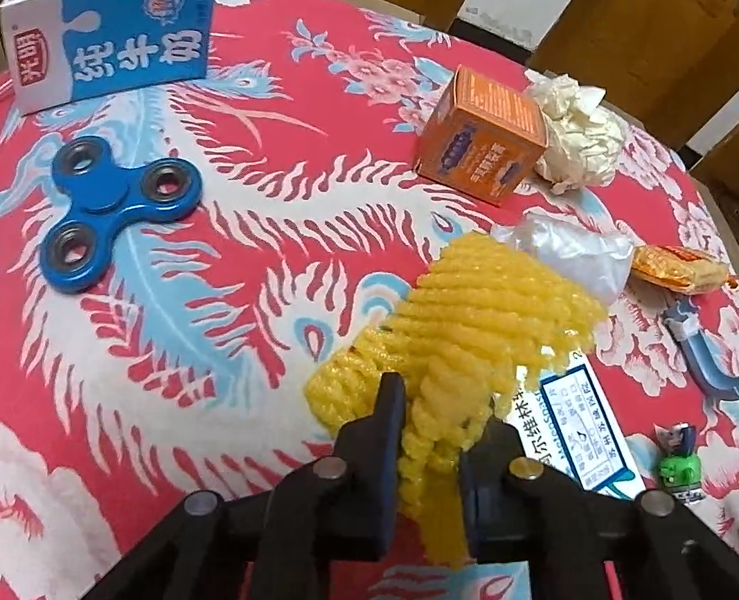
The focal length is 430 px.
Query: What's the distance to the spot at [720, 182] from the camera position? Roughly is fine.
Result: 172 centimetres
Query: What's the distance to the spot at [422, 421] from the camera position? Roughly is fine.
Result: 9 centimetres
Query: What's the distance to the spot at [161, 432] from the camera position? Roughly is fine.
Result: 12 centimetres
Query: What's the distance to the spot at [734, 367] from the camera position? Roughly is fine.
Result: 21 centimetres
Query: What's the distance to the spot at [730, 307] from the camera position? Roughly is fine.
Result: 25 centimetres
